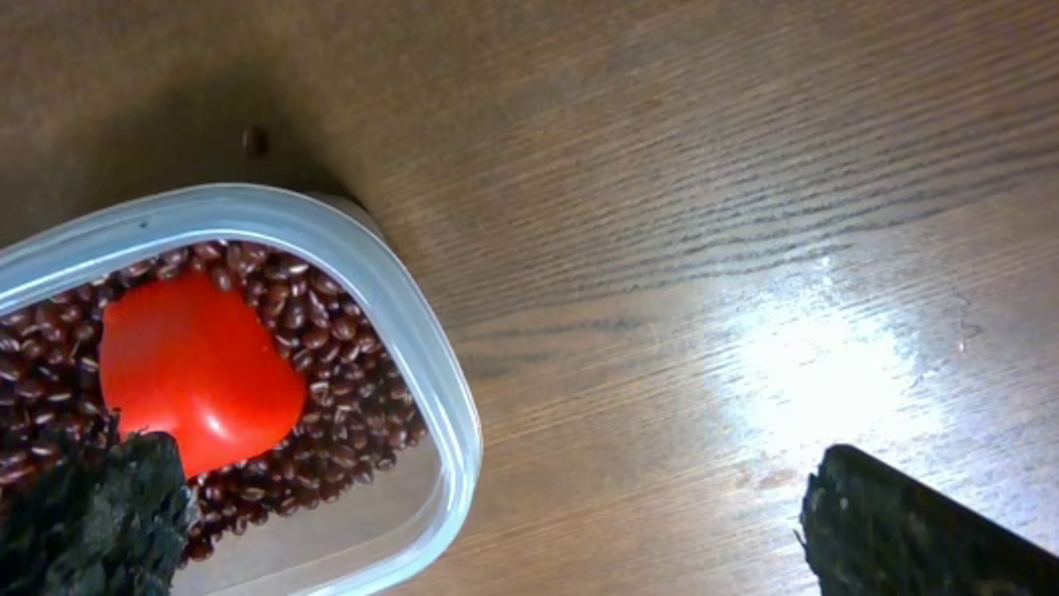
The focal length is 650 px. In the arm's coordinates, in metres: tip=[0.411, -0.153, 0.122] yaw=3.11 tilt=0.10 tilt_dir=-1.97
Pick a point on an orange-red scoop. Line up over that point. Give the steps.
Orange-red scoop: at (201, 384)
Going straight down, the gripper lands at: (493, 212)
Gap right in the image ≈ -0.077 m
Gap up in the image ≈ -0.029 m
Image right, in the arm's axes = (cos(yaw), sin(yaw)) = (cos(3.11), sin(3.11)) = (-1.000, 0.032)
Image up, in the arm's axes = (-sin(yaw), cos(yaw)) = (-0.032, -1.000)
Move = gap right * image right + gap up * image up = -0.077 * (-1.000, 0.032) + (-0.029) * (-0.032, -1.000) = (0.078, 0.027) m
Goal = tip + move = (0.411, -0.153) + (0.078, 0.027) = (0.489, -0.126) m
Length of the move = sqrt(0.078^2 + 0.027^2) = 0.083 m
Lined up already (within 0.02 m)? 0.083 >= 0.02, so no
